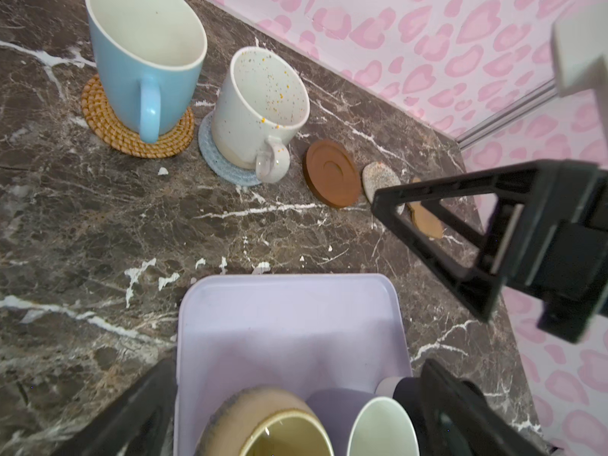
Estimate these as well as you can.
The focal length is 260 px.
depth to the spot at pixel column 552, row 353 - 596 millimeters
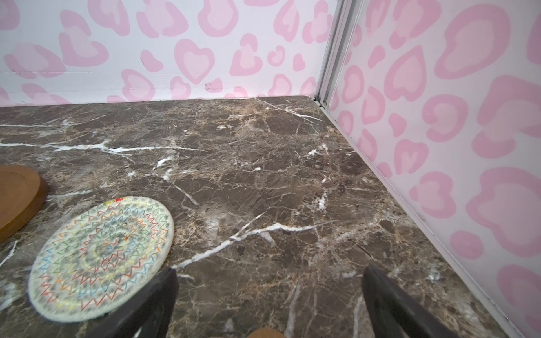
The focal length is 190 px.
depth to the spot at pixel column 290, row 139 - 320 millimeters
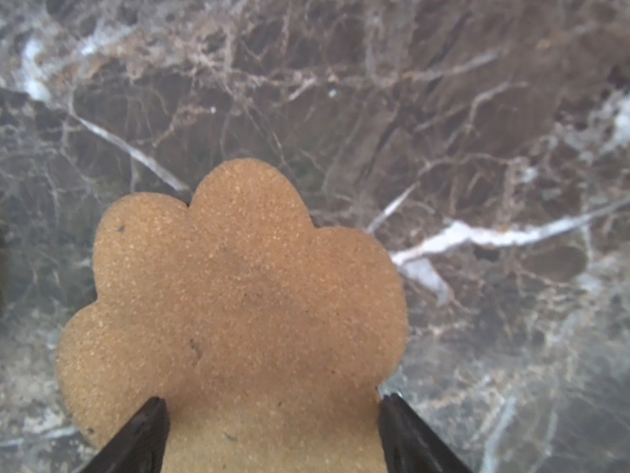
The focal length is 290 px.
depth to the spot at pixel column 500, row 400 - 113 millimeters
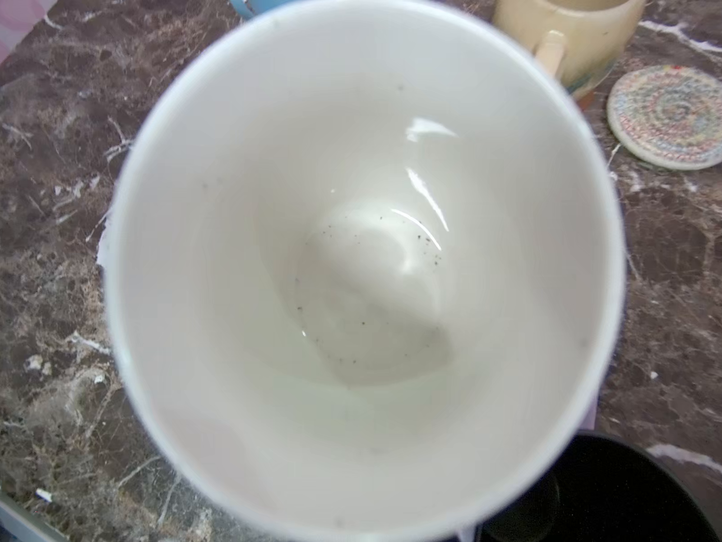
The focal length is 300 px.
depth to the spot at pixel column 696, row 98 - 259 millimeters
